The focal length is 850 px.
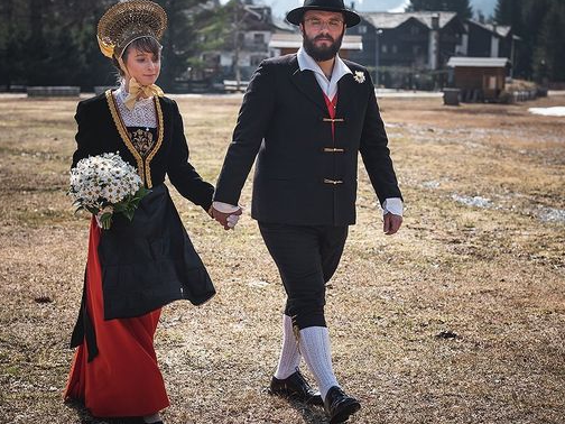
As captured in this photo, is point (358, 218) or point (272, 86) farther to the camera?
point (358, 218)

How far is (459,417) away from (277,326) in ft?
6.38

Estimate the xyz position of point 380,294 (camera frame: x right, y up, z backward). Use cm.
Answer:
(84, -70, -726)

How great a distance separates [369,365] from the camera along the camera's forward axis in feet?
18.0

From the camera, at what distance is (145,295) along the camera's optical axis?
14.5 ft

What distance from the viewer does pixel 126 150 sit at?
4667 mm

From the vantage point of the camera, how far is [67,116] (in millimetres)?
27939

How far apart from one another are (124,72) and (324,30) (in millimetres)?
1127

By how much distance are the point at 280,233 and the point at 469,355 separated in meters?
1.86

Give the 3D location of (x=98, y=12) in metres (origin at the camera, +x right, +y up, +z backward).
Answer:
(-12.94, 13.97, -59.49)

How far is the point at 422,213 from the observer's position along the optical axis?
37.8ft

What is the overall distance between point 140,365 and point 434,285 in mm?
3824

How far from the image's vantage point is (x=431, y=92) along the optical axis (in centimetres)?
7711

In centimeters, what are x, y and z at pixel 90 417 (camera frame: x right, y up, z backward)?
(-103, -110, -455)

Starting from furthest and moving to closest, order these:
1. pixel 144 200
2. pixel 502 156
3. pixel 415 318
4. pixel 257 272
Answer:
pixel 502 156 → pixel 257 272 → pixel 415 318 → pixel 144 200

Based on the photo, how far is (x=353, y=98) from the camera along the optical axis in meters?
4.75

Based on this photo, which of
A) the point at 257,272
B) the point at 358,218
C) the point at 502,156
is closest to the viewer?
the point at 257,272

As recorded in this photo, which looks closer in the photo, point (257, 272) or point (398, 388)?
point (398, 388)

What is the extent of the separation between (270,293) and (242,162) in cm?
280

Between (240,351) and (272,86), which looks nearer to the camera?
(272,86)

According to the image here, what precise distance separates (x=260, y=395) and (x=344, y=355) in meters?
0.93

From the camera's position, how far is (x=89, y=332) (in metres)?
4.55

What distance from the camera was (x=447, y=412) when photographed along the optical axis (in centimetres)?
473
